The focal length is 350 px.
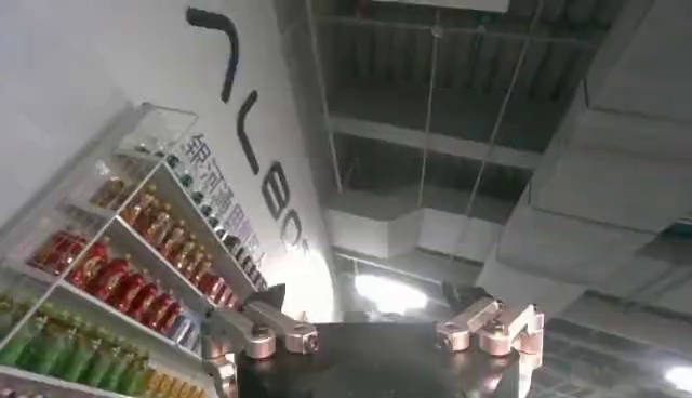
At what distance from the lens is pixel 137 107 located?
176.8 cm

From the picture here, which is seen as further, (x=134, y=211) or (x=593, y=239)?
(x=593, y=239)

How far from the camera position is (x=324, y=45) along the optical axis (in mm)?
3314

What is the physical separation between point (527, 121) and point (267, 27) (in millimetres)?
2334

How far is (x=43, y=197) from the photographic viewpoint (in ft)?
4.801

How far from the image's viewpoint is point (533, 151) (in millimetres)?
2933

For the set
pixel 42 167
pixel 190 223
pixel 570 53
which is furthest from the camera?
pixel 570 53

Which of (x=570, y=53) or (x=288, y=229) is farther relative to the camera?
(x=288, y=229)

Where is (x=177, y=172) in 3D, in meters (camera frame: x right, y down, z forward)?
(-0.848, -0.158, 1.745)

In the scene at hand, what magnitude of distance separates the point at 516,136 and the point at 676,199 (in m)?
1.177

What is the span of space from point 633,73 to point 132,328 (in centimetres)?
282.3

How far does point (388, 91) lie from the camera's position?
3.697 metres

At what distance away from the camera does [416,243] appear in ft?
17.066

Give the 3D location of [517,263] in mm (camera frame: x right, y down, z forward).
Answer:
(1748, 610, 3629)

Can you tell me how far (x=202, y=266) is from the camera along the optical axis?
2218 mm

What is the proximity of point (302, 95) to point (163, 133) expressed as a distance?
178.3cm

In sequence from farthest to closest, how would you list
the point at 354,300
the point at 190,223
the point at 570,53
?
the point at 354,300 > the point at 570,53 > the point at 190,223

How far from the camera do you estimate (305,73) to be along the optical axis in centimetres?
330.8

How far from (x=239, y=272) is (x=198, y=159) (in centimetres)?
80.4

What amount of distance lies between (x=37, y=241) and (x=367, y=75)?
3268 millimetres

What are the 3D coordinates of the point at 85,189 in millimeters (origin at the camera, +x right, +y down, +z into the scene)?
(-1172, -65, 1555)

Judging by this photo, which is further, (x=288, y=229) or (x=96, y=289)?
(x=288, y=229)

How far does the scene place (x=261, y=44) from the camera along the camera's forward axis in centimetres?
258.9
